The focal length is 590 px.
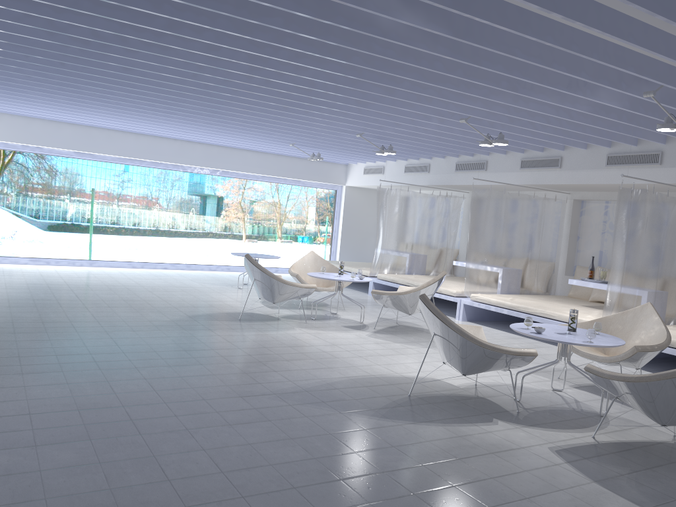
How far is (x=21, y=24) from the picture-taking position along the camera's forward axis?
4.33 metres

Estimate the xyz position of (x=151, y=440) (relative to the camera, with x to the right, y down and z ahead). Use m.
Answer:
(-0.97, 0.98, 3.05)

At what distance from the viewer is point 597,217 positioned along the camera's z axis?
8.85m

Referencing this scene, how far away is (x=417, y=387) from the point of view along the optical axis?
453 cm

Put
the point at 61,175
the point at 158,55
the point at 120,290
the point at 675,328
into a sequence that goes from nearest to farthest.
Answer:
the point at 158,55 → the point at 675,328 → the point at 120,290 → the point at 61,175

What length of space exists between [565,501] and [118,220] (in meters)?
11.1

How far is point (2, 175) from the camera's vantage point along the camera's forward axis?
11022mm

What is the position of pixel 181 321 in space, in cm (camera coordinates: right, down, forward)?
(-168, 73, 629)

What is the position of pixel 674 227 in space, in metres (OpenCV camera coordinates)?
(3.87, -0.30, 6.73)

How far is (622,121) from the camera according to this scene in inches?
228

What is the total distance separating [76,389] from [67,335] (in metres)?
1.58

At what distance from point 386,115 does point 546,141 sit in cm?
239

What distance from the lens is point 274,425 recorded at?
11.3 ft

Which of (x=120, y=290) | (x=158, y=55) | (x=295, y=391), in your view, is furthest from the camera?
(x=120, y=290)

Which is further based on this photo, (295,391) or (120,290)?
(120,290)

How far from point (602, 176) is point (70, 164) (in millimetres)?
9641

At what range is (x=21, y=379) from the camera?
3852 mm

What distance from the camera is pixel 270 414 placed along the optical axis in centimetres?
361

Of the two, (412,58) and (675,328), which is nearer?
(412,58)

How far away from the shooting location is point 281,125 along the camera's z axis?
809cm

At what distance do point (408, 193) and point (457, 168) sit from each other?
981 millimetres

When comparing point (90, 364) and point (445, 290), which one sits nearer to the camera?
point (90, 364)

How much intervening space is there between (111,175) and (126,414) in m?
9.62
